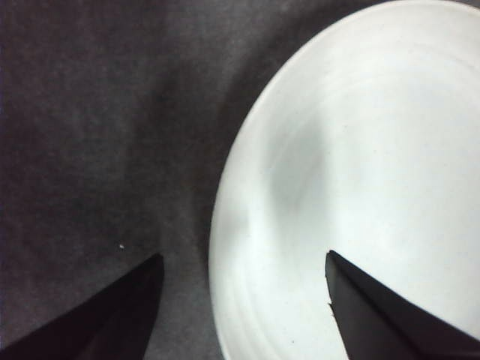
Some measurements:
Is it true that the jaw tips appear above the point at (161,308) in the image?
yes
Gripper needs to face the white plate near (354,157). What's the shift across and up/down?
49mm right; 26mm up
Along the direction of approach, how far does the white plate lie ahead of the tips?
46mm
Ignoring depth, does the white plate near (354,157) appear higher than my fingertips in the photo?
yes
